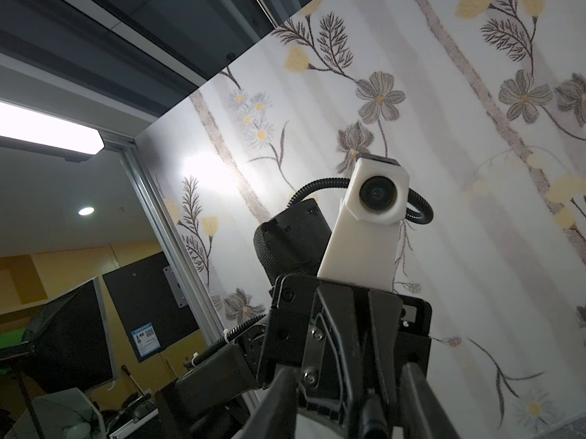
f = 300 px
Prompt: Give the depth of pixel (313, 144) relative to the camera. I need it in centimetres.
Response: 70.7

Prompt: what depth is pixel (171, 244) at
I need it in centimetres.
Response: 80.7

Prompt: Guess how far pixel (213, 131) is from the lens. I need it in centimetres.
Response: 80.1

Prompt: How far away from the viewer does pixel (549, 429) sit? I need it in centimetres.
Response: 47.8

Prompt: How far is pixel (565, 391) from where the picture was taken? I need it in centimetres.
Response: 51.9

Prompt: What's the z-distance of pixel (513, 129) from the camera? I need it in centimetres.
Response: 55.2

